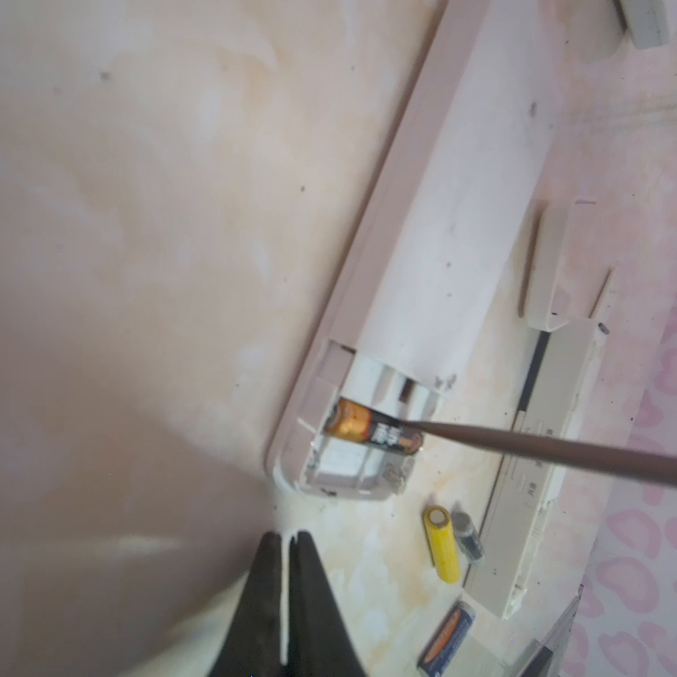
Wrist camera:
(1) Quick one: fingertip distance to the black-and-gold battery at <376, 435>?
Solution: roughly 3.7 cm
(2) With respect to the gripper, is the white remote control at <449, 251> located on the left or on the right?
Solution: right
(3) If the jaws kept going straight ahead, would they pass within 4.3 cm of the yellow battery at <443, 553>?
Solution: no
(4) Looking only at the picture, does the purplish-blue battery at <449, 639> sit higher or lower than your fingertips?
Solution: lower
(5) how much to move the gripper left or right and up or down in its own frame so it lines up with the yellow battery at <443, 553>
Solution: 6.9 cm to the right and 6.1 cm down
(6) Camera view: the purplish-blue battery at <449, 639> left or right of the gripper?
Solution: right
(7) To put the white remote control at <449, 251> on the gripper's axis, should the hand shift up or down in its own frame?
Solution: up
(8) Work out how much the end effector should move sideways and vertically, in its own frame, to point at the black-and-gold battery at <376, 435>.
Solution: 2.4 cm to the right and 2.4 cm up
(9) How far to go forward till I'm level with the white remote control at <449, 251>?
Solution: roughly 2.8 cm
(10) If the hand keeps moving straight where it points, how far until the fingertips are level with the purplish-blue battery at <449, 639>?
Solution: roughly 4.8 cm
